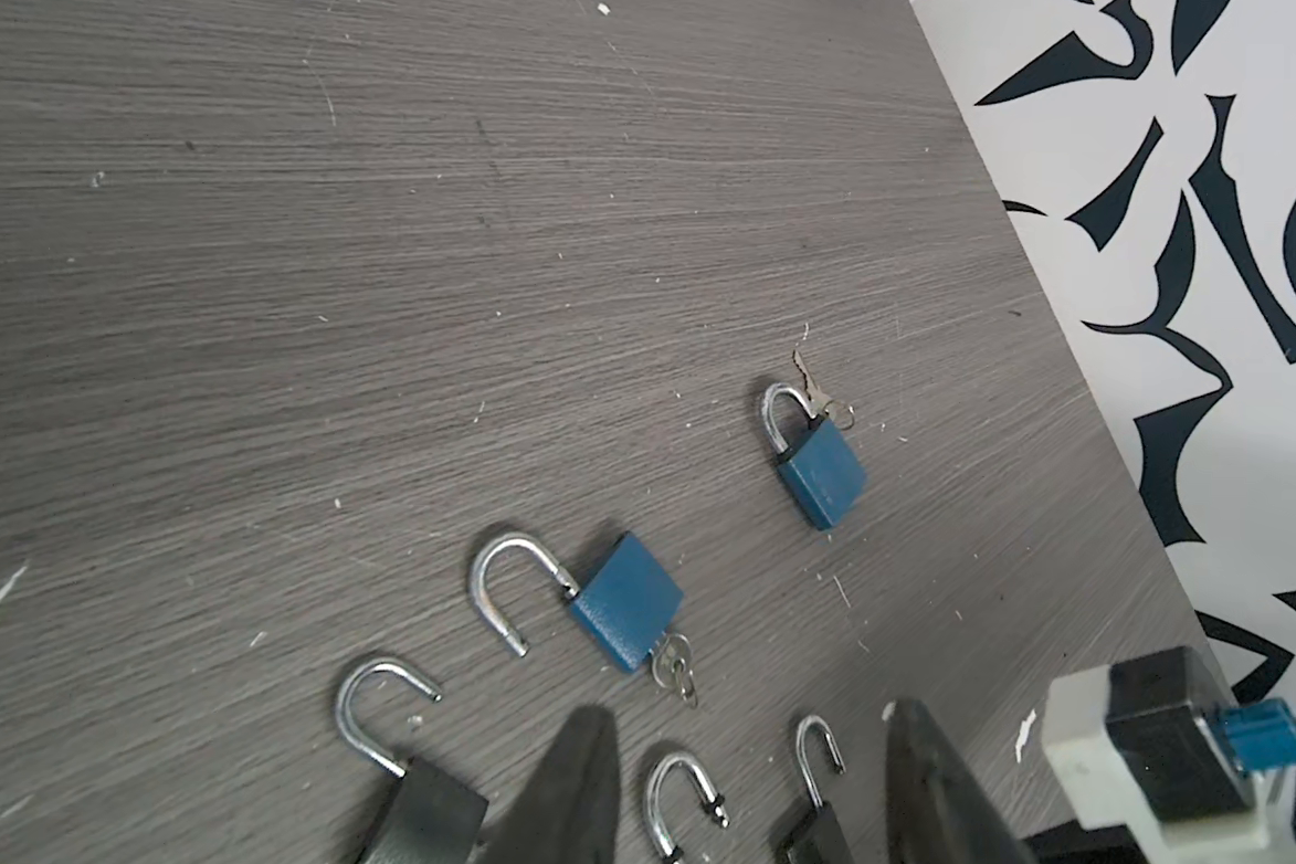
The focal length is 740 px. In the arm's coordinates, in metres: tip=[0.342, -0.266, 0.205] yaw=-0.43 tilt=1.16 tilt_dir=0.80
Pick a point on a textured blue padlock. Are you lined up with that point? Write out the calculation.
Textured blue padlock: pixel (817, 467)
Going straight down, the gripper lands at: (344, 812)
Error right in the picture ≈ 0.185 m
Error up in the picture ≈ 0.143 m
Picture right, in the arm's axes = (cos(yaw), sin(yaw)) = (cos(-0.43), sin(-0.43)) = (0.909, -0.417)
Picture up, in the arm's axes = (-sin(yaw), cos(yaw)) = (0.417, 0.909)
Move = error right × picture right + error up × picture up = 0.185 × (0.909, -0.417) + 0.143 × (0.417, 0.909) = (0.228, 0.053) m
Goal = tip + move = (0.342, -0.266) + (0.228, 0.053) = (0.570, -0.213) m
Length of the move = √(0.228² + 0.053²) = 0.234 m
Lined up (within 0.02 m)? 0.234 ≥ 0.02, so no
